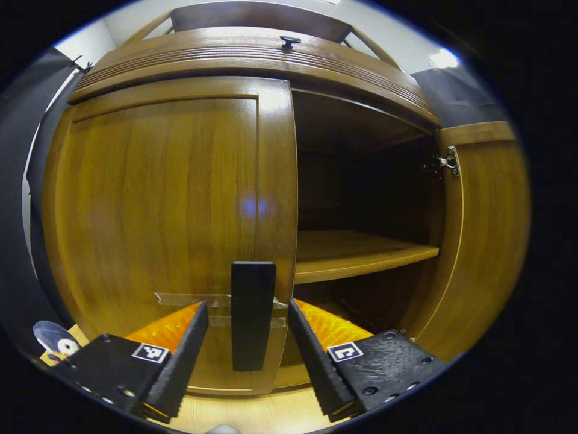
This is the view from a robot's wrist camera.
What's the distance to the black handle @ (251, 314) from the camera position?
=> Somewhere near 12.2 centimeters.
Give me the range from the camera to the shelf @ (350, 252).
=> 25.1 centimeters.
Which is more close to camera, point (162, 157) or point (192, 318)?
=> Pretty sure it's point (192, 318).
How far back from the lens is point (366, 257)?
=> The depth is 22.0 centimeters.
